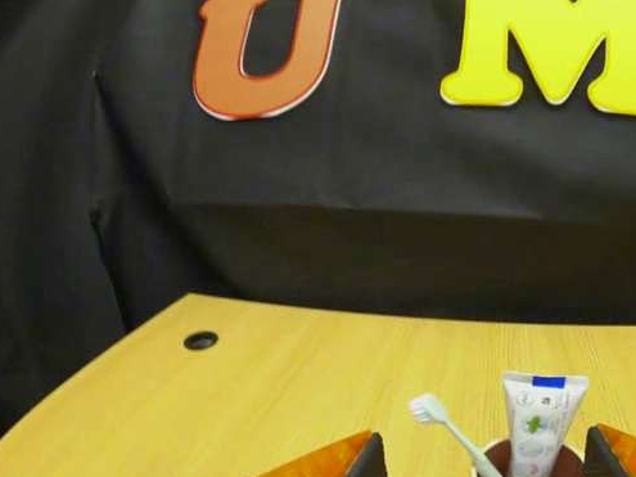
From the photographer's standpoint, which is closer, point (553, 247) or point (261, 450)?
point (261, 450)

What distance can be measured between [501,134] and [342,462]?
47.0 cm

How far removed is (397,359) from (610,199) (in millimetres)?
353

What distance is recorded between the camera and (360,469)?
111 millimetres

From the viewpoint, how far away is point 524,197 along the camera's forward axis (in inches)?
18.16

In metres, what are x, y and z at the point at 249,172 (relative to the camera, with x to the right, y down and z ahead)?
(-0.111, -0.112, 0.630)

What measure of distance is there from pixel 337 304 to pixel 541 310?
1.002ft

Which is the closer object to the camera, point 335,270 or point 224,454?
point 224,454

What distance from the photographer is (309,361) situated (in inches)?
19.08

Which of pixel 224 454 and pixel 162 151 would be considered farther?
pixel 162 151

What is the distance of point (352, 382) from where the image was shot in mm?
433

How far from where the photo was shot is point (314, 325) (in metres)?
0.572

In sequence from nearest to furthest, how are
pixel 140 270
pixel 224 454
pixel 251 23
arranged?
pixel 224 454
pixel 251 23
pixel 140 270

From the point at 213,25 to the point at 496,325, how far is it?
72.9 cm

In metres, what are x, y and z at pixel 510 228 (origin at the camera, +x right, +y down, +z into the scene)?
(0.242, -0.017, 0.479)

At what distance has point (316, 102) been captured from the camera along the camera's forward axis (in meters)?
0.565

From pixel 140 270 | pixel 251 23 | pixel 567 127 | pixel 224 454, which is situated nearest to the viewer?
pixel 224 454

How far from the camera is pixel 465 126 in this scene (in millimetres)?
480

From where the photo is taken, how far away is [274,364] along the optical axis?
1.601 feet

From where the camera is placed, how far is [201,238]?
27.63 inches

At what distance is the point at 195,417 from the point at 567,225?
0.515 metres

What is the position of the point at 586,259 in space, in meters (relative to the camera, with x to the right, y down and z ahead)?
(0.345, 0.027, 0.449)

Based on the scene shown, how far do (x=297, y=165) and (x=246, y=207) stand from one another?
0.115m
